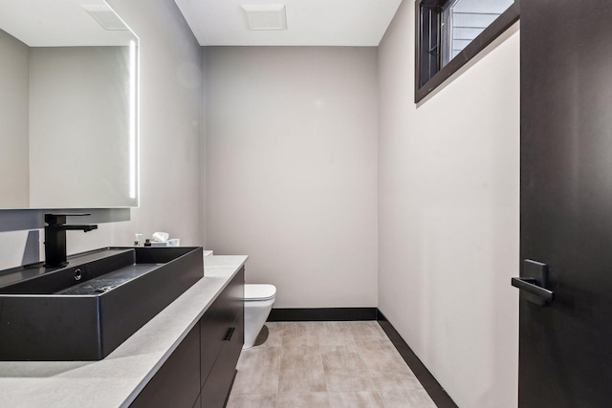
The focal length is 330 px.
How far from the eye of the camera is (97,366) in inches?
30.1

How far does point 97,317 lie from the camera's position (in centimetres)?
79

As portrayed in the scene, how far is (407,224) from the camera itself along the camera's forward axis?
2.44m

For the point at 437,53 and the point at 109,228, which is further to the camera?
the point at 437,53

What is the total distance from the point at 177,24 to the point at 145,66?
2.49ft

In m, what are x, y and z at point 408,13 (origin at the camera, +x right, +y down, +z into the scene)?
(0.74, -1.37, 2.38)

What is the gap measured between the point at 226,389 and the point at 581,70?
195 centimetres

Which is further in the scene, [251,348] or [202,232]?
[202,232]

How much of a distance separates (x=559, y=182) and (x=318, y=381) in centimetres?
192

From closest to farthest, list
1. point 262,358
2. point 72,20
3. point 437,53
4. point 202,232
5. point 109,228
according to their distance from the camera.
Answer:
point 72,20 → point 109,228 → point 437,53 → point 262,358 → point 202,232

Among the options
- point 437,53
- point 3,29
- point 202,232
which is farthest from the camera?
point 202,232

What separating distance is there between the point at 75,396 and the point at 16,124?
3.09 feet

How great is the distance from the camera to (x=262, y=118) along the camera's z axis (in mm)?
3260

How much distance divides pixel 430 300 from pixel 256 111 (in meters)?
2.31

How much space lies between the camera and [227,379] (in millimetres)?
1771

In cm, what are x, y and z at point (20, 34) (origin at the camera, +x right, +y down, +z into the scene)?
(-95, -56, 110)

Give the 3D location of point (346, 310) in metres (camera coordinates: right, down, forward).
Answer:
(0.40, 1.05, 3.29)

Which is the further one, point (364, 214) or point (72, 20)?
point (364, 214)

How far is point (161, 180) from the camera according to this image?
7.48ft

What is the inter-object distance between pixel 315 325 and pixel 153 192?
1.94 metres

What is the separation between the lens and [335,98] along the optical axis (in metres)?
3.27

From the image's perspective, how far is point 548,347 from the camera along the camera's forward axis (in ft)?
2.89

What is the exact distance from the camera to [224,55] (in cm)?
324
